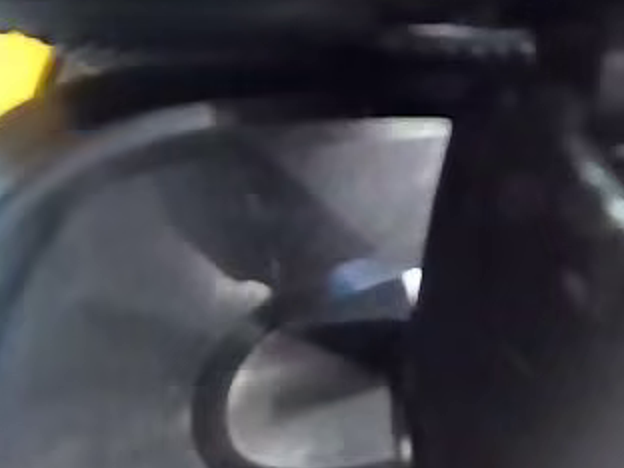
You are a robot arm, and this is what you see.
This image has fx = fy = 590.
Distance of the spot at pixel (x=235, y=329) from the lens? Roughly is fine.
Maybe 0.09 m.
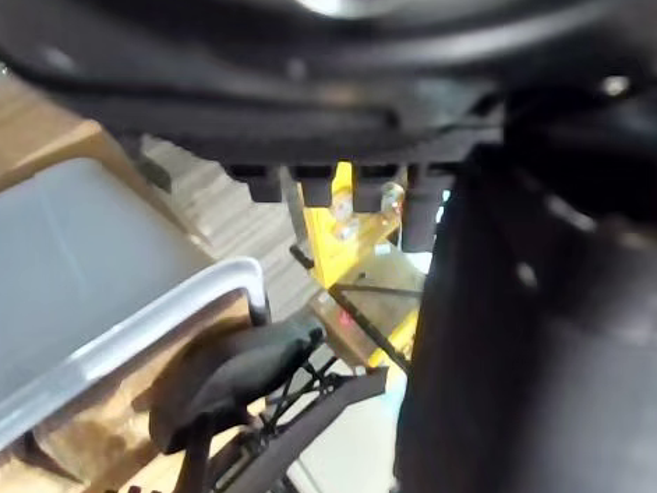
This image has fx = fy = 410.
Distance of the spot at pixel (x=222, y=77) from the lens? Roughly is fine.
Maybe 0.05 m.
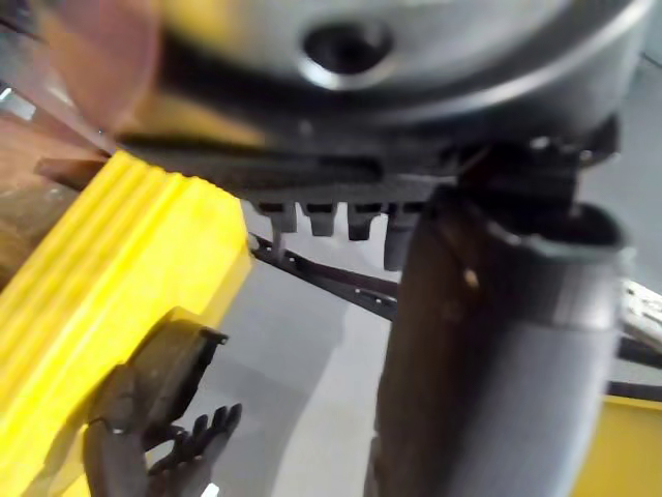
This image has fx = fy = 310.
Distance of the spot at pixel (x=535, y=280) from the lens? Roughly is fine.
Maybe 0.04 m.
